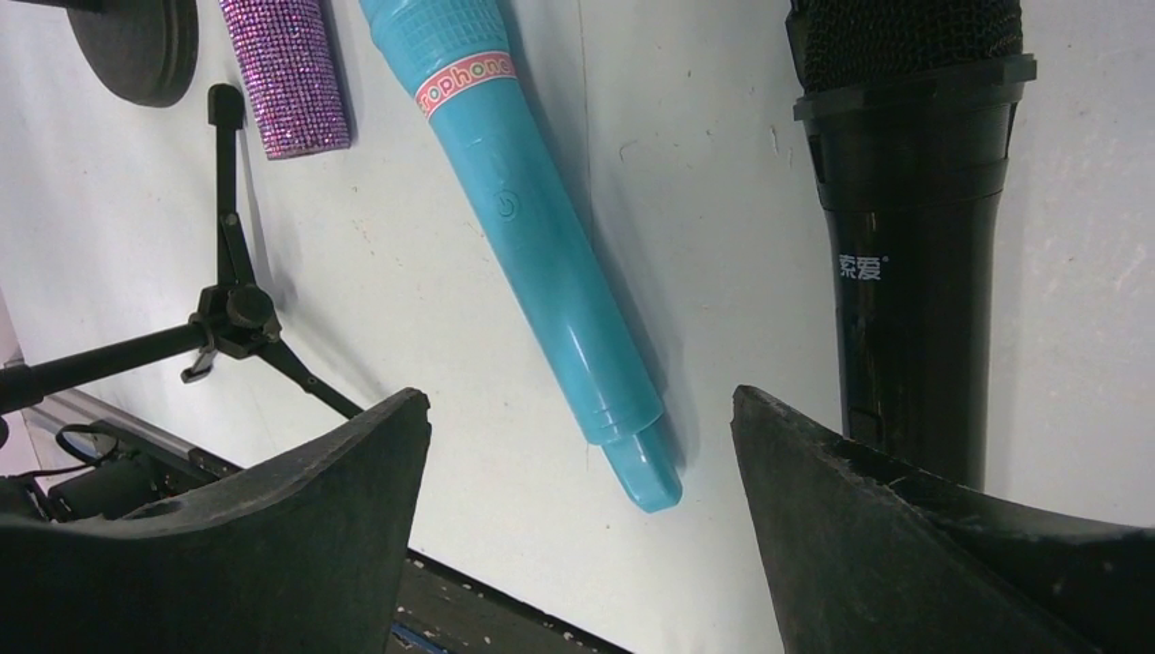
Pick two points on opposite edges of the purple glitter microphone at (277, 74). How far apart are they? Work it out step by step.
True size ≈ 3.7 cm
Endpoints: (244, 83), (332, 62)
Size in the image = √((332 - 244)² + (83 - 62)²) = 90 px
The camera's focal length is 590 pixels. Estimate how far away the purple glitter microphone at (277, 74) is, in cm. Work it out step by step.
Distance = focal length · true size / size in the image = 590 · 3.7 / 90 = 24.3 cm
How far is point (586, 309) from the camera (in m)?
0.206
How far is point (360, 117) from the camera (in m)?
0.270
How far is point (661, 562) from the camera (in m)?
0.254
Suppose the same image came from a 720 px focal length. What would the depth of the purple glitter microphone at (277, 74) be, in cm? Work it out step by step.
Distance = focal length · true size / size in the image = 720 · 3.7 / 90 = 29.6 cm
